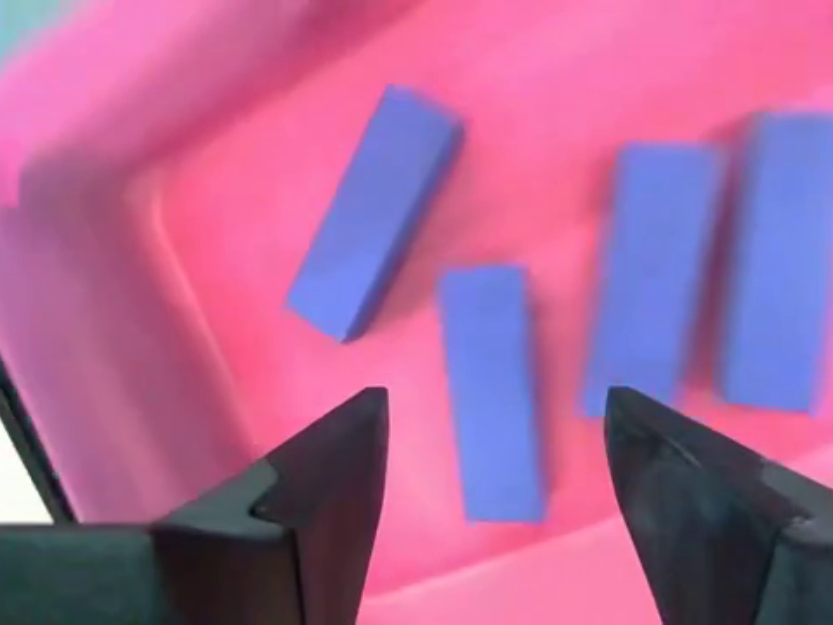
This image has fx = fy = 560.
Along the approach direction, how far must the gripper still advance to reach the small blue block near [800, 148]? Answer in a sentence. To be level with the small blue block near [800, 148], the gripper must still advance 4.6 cm.
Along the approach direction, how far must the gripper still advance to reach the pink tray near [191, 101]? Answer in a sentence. To be level with the pink tray near [191, 101], the gripper must still advance 8.2 cm.
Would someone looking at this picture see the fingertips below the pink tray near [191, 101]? Yes.
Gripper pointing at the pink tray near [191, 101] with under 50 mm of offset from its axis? no
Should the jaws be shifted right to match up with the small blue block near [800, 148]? yes
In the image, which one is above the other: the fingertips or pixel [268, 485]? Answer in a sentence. The fingertips appear above pixel [268, 485] in the image.
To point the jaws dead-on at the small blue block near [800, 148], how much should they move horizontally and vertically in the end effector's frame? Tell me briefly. Go 7.5 cm to the right and 4.8 cm up.
